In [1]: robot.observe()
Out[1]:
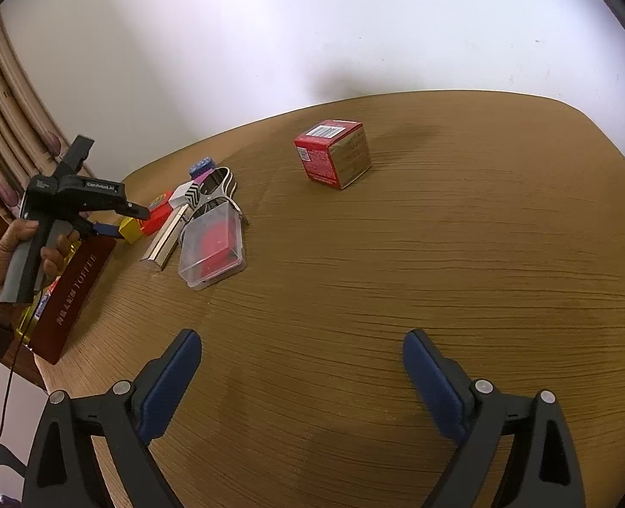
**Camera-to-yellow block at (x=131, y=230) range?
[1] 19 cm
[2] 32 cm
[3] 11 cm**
2

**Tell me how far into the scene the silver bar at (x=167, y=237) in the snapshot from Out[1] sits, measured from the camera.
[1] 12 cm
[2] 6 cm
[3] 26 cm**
3

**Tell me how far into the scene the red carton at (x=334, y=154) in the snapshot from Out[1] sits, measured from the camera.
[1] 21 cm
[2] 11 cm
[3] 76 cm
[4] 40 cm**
1

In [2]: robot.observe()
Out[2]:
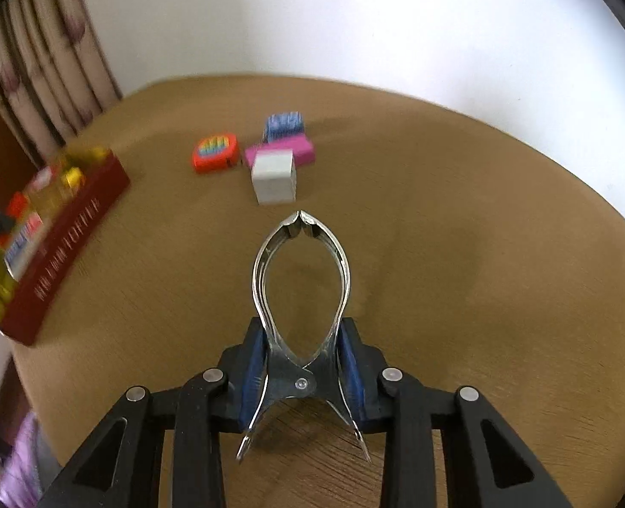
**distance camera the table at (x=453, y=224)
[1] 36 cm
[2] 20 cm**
2

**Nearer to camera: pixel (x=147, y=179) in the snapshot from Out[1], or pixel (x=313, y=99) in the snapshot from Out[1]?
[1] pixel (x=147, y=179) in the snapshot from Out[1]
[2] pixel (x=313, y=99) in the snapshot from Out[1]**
2

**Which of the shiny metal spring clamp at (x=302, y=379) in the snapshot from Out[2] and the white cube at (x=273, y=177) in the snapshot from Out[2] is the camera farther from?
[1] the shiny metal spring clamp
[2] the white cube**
2

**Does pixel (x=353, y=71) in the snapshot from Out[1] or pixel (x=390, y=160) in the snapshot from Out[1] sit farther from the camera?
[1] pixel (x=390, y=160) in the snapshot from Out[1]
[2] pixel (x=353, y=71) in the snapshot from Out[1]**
2

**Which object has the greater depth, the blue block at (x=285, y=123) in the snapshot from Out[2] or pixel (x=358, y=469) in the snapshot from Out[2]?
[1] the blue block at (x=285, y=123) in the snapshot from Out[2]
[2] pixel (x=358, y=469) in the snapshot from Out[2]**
1

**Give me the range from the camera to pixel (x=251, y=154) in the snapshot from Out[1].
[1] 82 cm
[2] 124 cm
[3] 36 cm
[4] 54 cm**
3

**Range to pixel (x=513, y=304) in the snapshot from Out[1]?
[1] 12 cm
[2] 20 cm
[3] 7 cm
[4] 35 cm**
1

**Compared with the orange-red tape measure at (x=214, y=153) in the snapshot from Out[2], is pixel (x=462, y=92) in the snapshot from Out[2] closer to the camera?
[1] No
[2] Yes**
1

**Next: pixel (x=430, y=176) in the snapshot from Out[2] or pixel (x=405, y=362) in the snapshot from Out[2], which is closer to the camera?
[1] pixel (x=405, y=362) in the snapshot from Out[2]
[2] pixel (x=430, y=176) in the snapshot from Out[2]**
1

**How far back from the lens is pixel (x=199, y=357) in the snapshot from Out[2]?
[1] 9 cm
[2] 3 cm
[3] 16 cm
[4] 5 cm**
3

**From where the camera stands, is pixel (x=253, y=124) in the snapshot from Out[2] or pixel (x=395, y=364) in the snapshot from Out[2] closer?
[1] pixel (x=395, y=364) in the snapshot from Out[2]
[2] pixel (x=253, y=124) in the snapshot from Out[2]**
1

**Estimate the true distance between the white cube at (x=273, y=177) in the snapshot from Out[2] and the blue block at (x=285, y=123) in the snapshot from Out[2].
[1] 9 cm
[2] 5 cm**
1

